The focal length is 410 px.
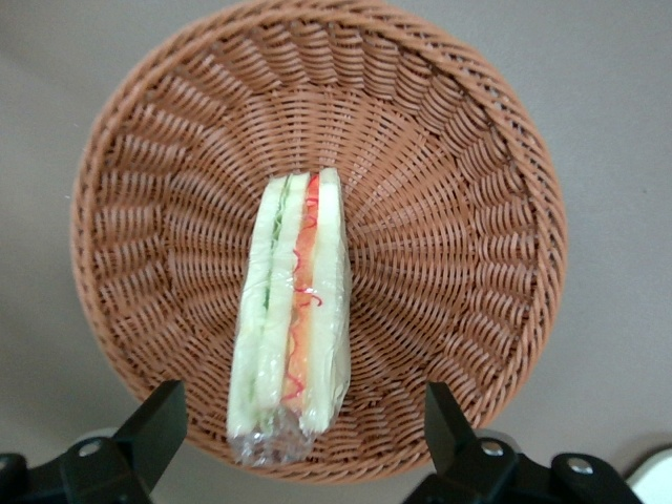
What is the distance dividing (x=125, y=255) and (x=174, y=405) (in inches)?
6.56

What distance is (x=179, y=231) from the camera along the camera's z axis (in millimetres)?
287

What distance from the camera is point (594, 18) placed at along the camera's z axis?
248 mm

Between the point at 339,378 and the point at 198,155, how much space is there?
176 mm

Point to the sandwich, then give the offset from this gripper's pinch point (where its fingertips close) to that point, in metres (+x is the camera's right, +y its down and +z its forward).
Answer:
(295,316), offset (-0.009, -0.023, 0.038)

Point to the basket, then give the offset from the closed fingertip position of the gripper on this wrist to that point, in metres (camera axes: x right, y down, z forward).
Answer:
(452, 210), offset (0.087, -0.083, 0.105)

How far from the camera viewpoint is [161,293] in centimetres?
29.4

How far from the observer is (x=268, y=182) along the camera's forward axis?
0.274 metres

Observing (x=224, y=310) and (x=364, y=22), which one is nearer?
(x=364, y=22)

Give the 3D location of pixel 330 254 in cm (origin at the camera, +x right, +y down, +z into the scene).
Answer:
(-0.5, -0.2, 22.0)

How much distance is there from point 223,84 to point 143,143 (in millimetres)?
62

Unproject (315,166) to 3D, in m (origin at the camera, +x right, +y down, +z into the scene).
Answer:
(-0.015, -0.060, 0.270)

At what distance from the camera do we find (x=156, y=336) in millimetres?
285

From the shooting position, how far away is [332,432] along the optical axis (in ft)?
0.932

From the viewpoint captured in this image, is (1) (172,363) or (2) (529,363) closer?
(2) (529,363)

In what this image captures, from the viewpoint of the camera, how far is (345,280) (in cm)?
23.1

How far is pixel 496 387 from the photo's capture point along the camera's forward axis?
0.240 meters

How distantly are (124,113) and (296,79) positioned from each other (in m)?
0.104

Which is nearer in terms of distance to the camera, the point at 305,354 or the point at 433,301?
the point at 305,354
